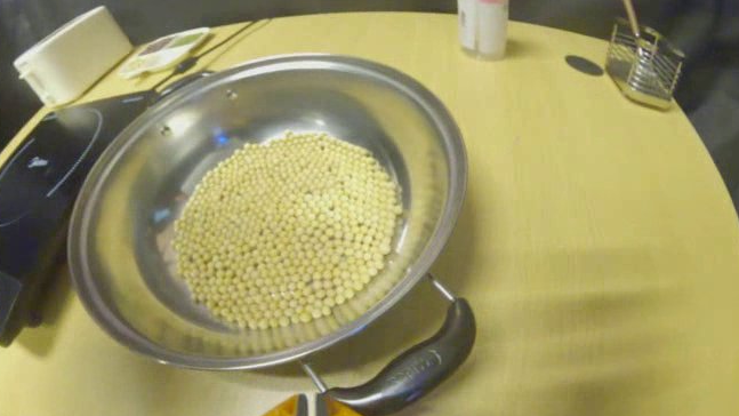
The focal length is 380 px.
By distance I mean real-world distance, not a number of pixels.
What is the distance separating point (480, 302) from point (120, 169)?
0.291 m

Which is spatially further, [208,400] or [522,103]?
[522,103]

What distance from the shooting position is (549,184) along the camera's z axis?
0.918 feet

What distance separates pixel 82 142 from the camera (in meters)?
0.311

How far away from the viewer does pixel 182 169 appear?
11.36 inches

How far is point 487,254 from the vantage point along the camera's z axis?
243 millimetres

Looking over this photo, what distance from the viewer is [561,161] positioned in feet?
0.972

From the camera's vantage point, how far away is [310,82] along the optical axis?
0.292 meters

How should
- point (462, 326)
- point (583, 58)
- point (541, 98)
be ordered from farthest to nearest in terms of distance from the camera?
point (583, 58) > point (541, 98) > point (462, 326)

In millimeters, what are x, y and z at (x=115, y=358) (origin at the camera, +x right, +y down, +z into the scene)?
(-185, 122, 201)

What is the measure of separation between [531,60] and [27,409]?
2.304ft

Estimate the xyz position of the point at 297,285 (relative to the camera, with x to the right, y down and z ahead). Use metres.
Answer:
(-0.047, 0.057, 0.231)

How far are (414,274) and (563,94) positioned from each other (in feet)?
1.129

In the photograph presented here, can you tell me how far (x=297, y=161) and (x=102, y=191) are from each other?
6.37 inches

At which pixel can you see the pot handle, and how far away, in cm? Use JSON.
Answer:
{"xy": [412, 372], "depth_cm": 15.2}

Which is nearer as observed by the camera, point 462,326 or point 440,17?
point 462,326

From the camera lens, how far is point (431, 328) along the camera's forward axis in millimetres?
211

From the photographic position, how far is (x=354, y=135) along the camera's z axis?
0.982 ft
